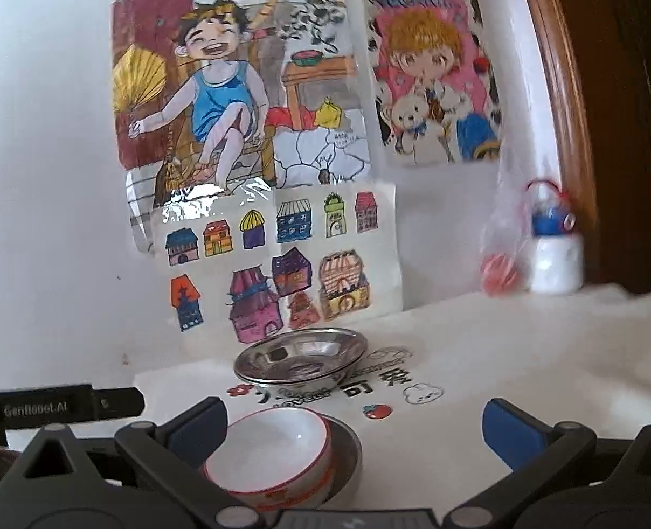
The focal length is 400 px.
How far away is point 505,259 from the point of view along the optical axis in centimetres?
61.4

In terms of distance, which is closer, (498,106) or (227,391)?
(227,391)

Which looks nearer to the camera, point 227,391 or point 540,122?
point 227,391

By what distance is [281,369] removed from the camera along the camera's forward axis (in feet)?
1.57

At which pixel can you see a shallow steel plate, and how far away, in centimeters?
(348, 455), 23.8 centimeters

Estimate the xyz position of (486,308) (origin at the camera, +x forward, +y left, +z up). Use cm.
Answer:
(59.0, -25.4, -6.7)

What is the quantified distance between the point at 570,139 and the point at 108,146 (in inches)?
29.75

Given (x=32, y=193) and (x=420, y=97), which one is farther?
(x=420, y=97)

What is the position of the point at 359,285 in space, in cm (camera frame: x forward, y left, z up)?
(62.7, -5.4, -3.2)

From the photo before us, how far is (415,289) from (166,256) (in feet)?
1.31

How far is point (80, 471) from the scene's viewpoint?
2.29 inches

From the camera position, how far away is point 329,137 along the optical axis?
0.59 metres

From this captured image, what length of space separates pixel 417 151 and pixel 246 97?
0.944ft

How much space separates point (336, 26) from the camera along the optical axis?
56.4 cm

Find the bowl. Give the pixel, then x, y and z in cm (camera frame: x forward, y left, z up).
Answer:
(269, 451), at (25.0, 4.0, -12.7)

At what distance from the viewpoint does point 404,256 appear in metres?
0.65

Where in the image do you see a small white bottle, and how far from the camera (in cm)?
(555, 248), 56.7 cm

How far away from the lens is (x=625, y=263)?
2.057ft

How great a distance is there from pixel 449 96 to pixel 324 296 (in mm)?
409

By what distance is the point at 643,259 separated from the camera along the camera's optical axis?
643 millimetres

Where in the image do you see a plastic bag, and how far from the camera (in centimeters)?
(498, 253), 62.8 centimeters
